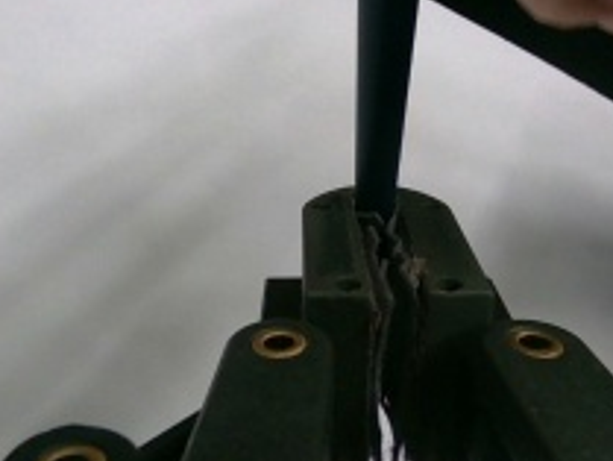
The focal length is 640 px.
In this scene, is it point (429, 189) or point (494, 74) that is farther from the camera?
point (494, 74)

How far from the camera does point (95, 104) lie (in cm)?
26.1

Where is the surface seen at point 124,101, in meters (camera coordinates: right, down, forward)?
(-0.077, -0.055, 0.269)

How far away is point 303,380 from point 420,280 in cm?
2.6

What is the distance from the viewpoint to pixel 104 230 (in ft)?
0.718

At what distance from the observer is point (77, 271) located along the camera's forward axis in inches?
8.02

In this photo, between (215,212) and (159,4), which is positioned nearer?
(215,212)

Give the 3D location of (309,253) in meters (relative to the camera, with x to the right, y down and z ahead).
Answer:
(0.000, 0.003, 0.093)

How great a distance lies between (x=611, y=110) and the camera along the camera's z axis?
1.470 ft

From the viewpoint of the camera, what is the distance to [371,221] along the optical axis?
0.107 meters

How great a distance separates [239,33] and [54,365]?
8.48 inches

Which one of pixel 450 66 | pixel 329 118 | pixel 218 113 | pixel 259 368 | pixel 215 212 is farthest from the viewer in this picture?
pixel 450 66

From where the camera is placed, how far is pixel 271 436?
6.0 cm

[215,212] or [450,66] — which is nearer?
[215,212]

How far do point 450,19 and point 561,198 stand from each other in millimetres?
177

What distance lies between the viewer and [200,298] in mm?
213

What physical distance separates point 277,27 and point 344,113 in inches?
2.90

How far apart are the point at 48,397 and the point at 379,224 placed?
115 mm

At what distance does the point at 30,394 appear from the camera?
172 millimetres

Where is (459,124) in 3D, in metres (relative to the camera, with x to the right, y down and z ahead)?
(0.085, -0.059, 0.353)

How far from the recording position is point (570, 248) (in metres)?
0.310

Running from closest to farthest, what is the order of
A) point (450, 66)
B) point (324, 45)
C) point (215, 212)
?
point (215, 212) → point (324, 45) → point (450, 66)

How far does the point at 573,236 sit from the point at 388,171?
0.251 m
